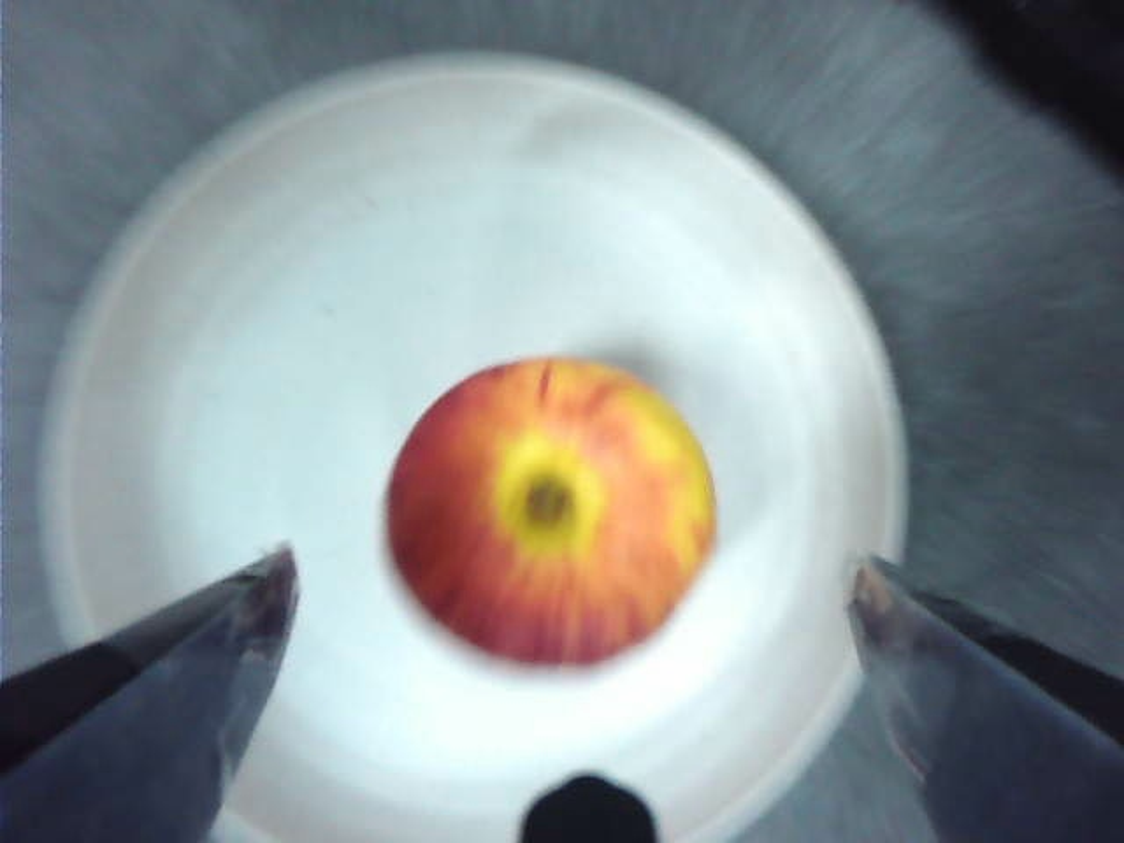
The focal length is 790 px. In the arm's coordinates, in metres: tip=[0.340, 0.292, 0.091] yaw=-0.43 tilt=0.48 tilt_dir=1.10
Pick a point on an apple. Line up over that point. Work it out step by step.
Apple: at (548, 510)
Where the gripper would land: (573, 566)
Offset right in the picture ≈ -0.005 m
Offset up in the picture ≈ 0.011 m
Picture right, in the arm's axes = (cos(yaw), sin(yaw)) = (cos(-0.43), sin(-0.43)) = (0.909, -0.417)
Picture up, in the arm's axes = (-sin(yaw), cos(yaw)) = (0.417, 0.909)
Move = offset right × picture right + offset up × picture up = -0.005 × (0.909, -0.417) + 0.011 × (0.417, 0.909) = (0.000, 0.012) m
Target = tip + move = (0.340, 0.292) + (0.000, 0.012) = (0.340, 0.304) m
Distance to move = √(0.000² + 0.012²) = 0.012 m
Lined up before the move (within 0.02 m)? 0.012 < 0.02, so yes
